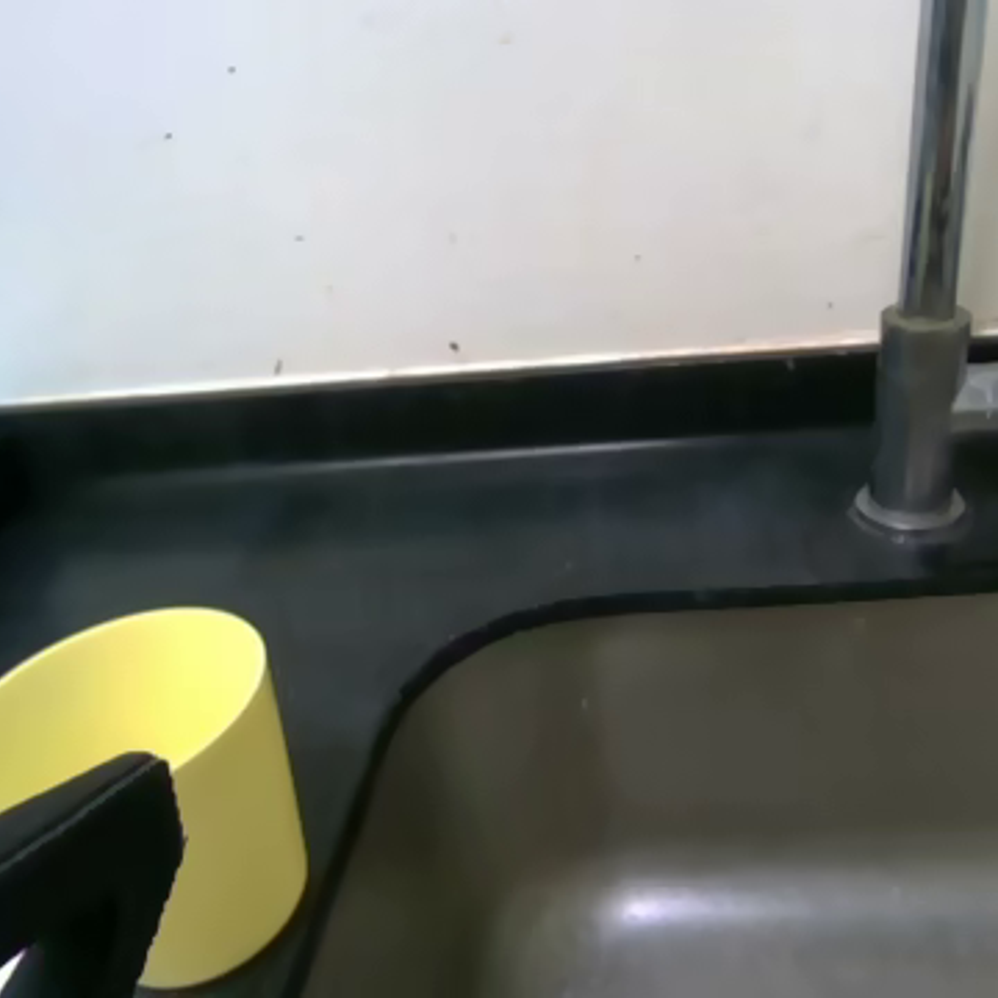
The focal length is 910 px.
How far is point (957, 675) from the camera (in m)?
0.405
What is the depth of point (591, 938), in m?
0.440
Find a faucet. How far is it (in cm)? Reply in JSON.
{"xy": [943, 397], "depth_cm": 38.5}
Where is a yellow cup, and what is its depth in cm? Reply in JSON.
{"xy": [151, 683], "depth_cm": 26.2}
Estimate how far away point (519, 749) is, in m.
0.403
